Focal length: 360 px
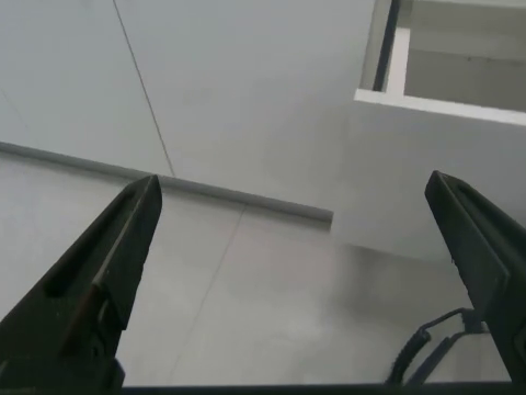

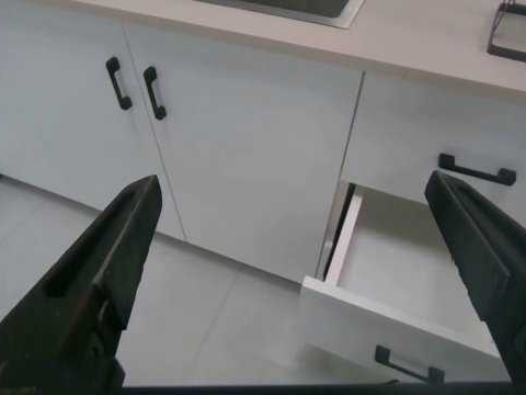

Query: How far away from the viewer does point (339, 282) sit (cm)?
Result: approximately 70.7 centimetres
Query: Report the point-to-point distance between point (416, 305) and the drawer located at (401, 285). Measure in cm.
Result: approximately 4.6 centimetres
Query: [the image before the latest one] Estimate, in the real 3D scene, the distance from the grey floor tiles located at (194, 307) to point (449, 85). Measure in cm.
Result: approximately 65.3 centimetres
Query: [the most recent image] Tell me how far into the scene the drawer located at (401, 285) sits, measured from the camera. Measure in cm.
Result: approximately 70.9 centimetres
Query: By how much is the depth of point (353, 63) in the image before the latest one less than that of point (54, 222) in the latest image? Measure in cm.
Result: 71.3 centimetres
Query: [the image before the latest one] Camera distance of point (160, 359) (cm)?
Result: approximately 71.1 centimetres
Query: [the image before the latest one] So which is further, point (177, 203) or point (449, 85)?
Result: point (177, 203)
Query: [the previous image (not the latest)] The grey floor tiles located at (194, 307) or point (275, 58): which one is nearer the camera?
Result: point (275, 58)
